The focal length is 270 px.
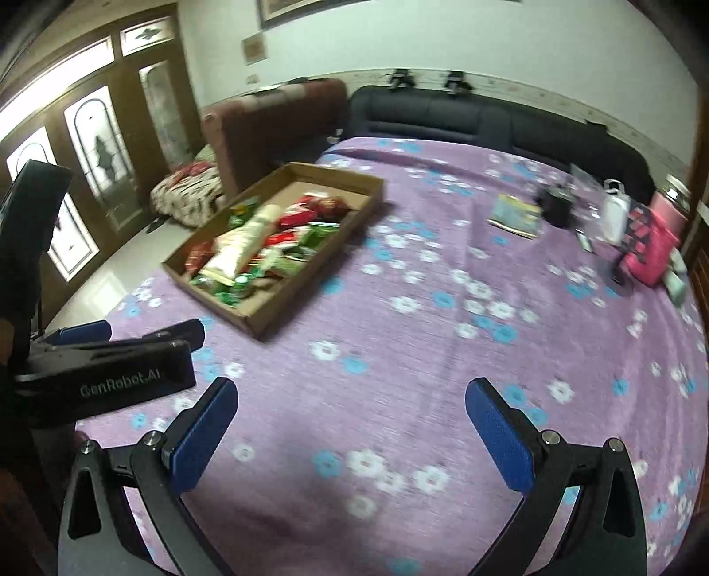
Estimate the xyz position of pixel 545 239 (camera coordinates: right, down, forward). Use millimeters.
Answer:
(294, -92, 331)

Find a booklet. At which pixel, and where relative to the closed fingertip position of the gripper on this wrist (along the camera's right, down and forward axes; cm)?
(516, 216), offset (26.2, -16.9, 23.5)

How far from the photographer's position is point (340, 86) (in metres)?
1.395

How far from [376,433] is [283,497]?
0.296 feet

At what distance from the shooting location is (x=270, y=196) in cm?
45.1

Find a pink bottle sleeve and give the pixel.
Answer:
[656, 248]

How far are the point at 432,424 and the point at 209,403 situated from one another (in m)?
0.170

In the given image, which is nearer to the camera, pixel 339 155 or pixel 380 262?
pixel 380 262

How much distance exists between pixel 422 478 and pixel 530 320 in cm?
19.2

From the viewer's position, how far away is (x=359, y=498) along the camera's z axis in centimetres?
16.0

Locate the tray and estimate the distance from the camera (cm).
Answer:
[266, 317], 26.4 cm

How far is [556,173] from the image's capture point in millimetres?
393

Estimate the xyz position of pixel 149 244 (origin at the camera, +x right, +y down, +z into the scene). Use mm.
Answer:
(-1882, -517, 2003)

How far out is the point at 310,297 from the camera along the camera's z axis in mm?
297

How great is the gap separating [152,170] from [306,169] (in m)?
2.933

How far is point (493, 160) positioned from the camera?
0.449m

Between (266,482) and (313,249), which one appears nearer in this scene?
(266,482)

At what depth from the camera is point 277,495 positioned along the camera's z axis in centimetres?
16.3

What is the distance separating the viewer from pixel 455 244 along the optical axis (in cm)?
33.2
